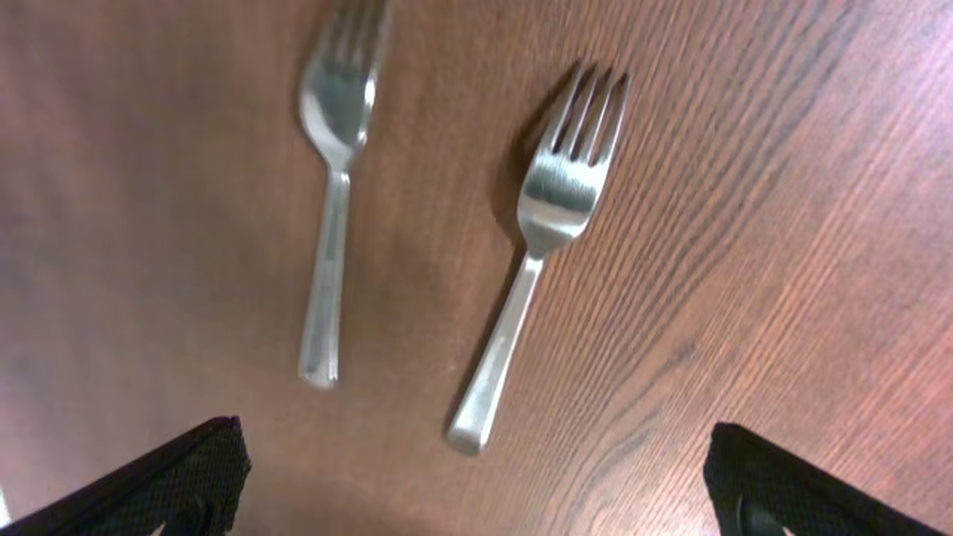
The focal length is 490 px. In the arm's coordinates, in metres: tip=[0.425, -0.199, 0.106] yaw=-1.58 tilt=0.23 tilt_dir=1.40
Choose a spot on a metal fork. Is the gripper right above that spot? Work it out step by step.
Metal fork: at (568, 173)
Where the gripper would land: (535, 257)
Gap right in the picture ≈ 0.011 m
Gap up in the picture ≈ 0.033 m
Picture right, in the arm's axes = (cos(yaw), sin(yaw)) = (cos(-1.58), sin(-1.58)) = (-0.009, -1.000)
Picture up, in the arm's axes = (-sin(yaw), cos(yaw)) = (1.000, -0.009)
Move = gap right × picture right + gap up × picture up = 0.011 × (-0.009, -1.000) + 0.033 × (1.000, -0.009) = (0.033, -0.011) m
Goal = tip + move = (0.425, -0.199) + (0.033, -0.011) = (0.458, -0.210) m
Distance to move = √(0.033² + (-0.011)²) = 0.035 m
Lined up (within 0.02 m)? 0.035 ≥ 0.02, so no
